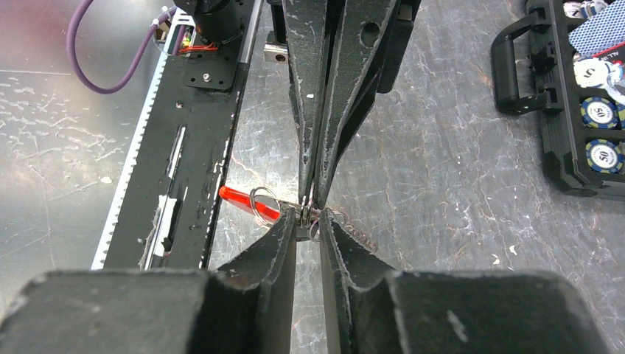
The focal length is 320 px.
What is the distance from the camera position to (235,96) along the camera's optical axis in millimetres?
436

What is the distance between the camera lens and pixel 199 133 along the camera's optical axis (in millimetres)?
418

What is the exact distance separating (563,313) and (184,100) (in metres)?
0.462

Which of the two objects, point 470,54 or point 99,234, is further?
point 470,54

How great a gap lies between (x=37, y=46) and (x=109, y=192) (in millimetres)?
271

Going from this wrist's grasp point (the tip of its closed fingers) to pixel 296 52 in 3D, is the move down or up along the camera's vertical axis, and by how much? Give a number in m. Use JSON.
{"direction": "up", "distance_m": 0.069}

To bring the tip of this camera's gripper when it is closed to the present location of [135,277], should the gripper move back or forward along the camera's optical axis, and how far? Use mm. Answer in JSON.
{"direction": "back", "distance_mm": 116}

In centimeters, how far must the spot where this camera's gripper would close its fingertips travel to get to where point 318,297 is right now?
23.6

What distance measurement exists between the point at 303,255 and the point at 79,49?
17.43 inches

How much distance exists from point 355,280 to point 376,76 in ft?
0.423

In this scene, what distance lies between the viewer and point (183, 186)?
1.300ft

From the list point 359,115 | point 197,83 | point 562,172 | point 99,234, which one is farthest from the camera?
point 197,83

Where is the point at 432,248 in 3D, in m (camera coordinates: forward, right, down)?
(0.369, 0.141, 0.082)

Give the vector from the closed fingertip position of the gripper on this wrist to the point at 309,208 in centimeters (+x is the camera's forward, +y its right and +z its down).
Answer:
(0.2, 0.1, -0.2)

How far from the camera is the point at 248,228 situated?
380 mm

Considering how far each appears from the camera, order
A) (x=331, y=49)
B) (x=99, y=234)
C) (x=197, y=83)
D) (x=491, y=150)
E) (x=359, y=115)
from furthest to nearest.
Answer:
(x=197, y=83), (x=491, y=150), (x=99, y=234), (x=359, y=115), (x=331, y=49)

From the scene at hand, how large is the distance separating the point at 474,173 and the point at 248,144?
0.289 m

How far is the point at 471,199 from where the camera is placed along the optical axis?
1.268 feet

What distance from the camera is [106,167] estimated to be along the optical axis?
404 millimetres

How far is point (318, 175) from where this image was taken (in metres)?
0.147

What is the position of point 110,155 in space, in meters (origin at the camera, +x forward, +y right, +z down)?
(0.410, -0.260, -0.030)

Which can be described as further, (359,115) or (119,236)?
(119,236)

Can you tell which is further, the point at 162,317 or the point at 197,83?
the point at 197,83

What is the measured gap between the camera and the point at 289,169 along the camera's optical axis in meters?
0.403

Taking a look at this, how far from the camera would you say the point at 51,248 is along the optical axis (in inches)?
14.72

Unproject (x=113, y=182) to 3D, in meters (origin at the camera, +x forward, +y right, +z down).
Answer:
(0.398, -0.248, 0.006)

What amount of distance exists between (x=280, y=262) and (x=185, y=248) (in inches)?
12.89
